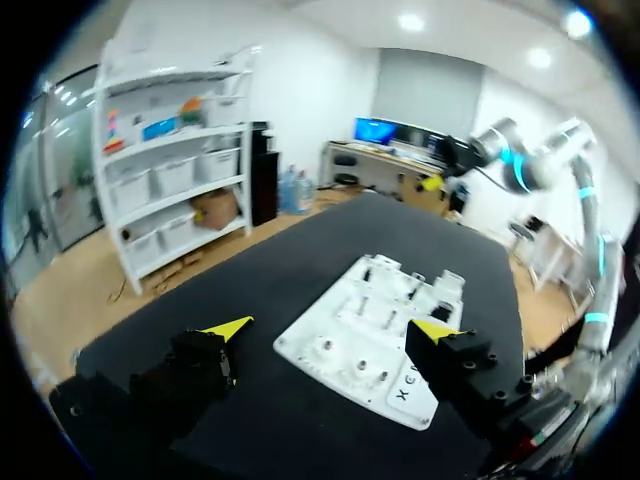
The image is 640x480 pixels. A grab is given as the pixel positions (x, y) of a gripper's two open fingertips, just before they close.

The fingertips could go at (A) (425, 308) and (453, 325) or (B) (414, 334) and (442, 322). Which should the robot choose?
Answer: A

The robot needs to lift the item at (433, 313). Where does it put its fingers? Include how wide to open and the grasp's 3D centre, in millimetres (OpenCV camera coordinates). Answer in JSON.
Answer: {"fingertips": [[421, 306], [457, 325]], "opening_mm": 80, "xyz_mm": [199, 129, 328]}

